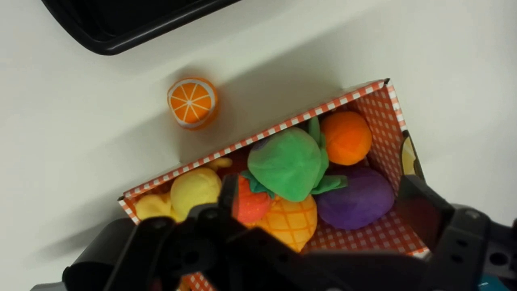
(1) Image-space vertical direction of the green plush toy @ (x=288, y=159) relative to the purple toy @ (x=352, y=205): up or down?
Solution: up
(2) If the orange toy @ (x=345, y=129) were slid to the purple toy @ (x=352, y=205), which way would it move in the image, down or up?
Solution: down
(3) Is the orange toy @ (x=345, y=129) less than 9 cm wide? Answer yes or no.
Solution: Yes.
